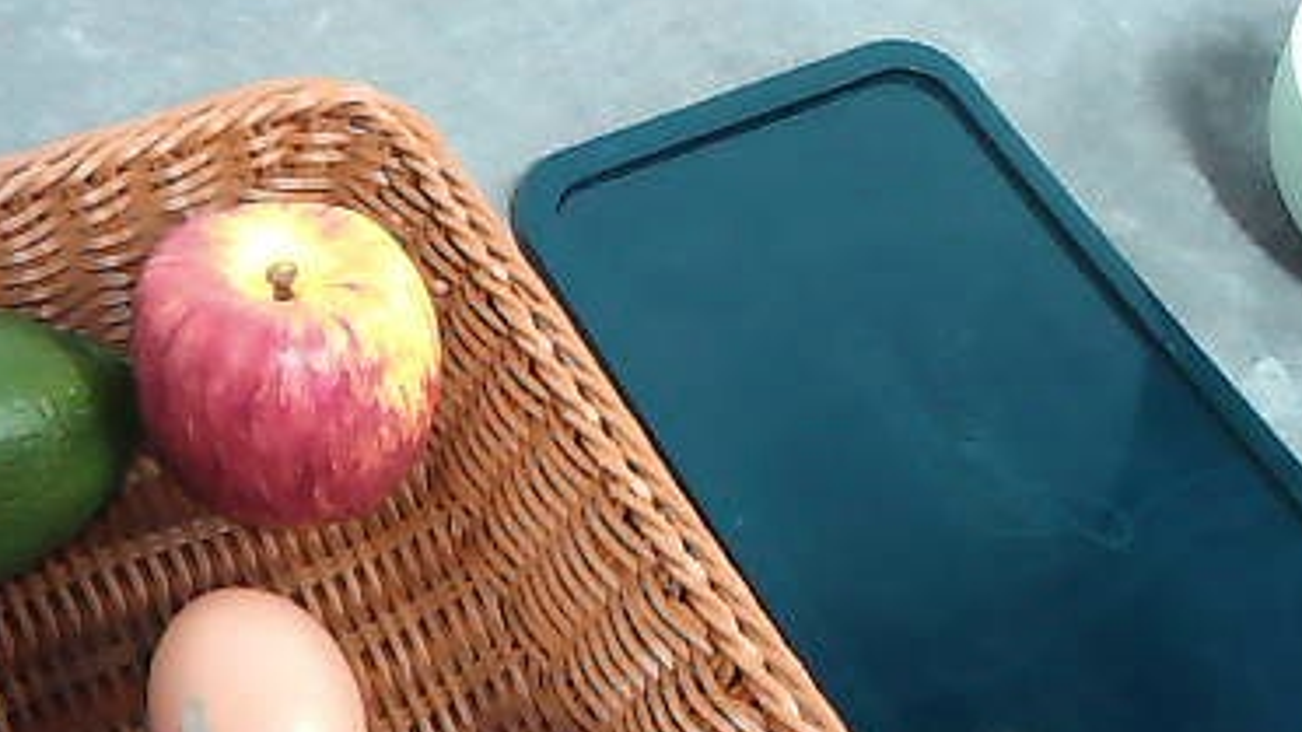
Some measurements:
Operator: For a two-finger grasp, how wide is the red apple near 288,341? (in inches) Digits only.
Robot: 2.7
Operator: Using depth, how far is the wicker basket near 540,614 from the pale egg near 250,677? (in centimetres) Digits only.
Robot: 7.7
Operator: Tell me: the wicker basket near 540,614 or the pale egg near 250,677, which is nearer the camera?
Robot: pale egg
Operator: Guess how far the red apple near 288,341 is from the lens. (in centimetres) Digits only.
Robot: 34.5
